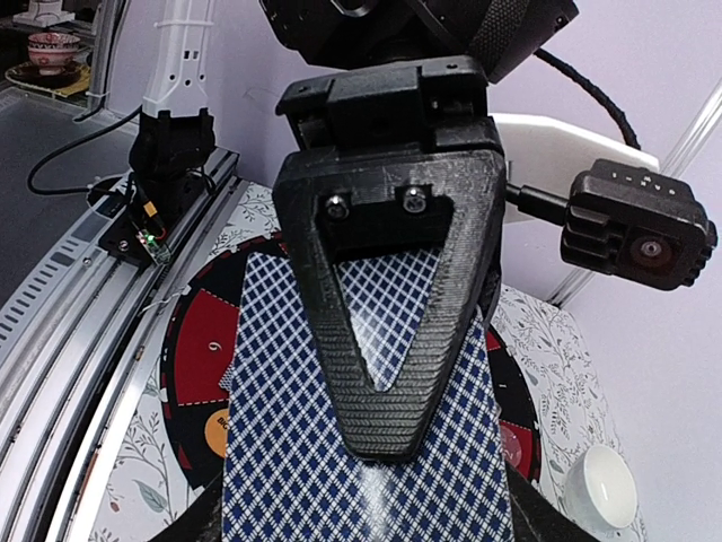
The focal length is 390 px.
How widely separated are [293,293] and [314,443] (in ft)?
0.132

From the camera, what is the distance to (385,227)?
0.103 meters

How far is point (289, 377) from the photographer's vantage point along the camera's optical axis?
80mm

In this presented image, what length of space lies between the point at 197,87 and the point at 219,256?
20.1 centimetres

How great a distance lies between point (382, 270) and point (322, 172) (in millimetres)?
33

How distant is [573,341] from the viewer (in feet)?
2.223

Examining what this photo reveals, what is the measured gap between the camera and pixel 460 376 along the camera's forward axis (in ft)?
0.259

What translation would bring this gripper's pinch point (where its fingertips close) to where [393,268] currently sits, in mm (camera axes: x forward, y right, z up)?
(8, 7, 53)

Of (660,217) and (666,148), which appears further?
(666,148)

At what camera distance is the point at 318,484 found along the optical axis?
0.208 feet

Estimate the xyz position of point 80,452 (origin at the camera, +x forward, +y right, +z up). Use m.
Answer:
(0.235, -0.234, -0.152)

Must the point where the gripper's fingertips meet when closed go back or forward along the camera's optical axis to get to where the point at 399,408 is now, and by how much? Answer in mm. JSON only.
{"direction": "back", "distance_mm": 20}

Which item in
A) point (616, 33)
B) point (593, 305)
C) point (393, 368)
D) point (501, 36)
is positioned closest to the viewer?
point (393, 368)

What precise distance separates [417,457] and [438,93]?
93 mm

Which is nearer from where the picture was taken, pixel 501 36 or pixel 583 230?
pixel 583 230

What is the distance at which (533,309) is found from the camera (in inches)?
27.07

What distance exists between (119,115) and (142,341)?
0.474 m

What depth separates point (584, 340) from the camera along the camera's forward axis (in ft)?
2.275

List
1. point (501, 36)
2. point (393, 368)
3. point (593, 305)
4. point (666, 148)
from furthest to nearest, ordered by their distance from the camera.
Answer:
point (593, 305) > point (666, 148) > point (501, 36) > point (393, 368)

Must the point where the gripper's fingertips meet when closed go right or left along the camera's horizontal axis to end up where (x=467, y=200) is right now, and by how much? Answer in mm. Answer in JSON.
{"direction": "right", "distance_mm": 25}

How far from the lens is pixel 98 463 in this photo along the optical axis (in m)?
0.232

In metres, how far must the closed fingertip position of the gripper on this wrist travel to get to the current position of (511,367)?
0.501

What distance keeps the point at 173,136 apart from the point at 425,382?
1.243ft

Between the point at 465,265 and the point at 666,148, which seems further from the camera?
the point at 666,148

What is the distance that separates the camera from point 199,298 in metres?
0.389

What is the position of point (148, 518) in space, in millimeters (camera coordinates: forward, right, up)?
(220, -164, -191)

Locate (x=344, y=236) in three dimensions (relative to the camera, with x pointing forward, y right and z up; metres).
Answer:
(0.107, -0.005, 0.009)
